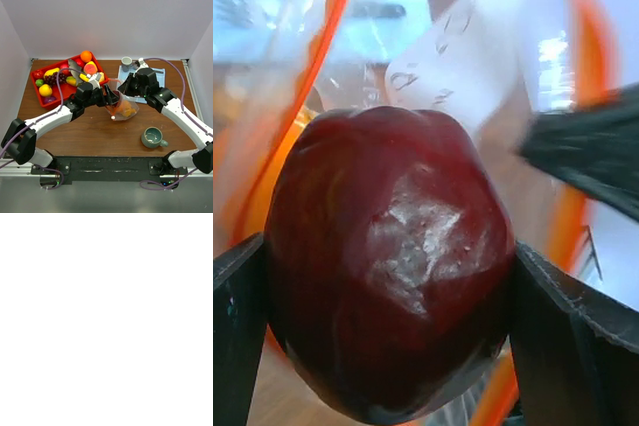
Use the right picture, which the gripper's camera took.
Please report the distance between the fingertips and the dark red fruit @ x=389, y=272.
0.043 m.

